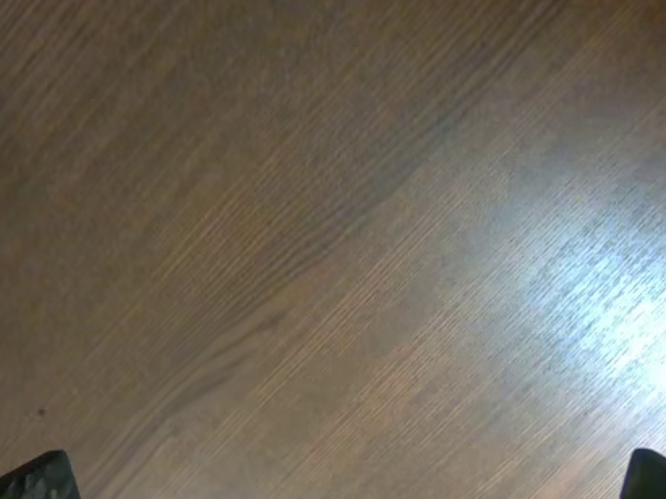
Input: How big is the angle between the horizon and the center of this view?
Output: Roughly 79°
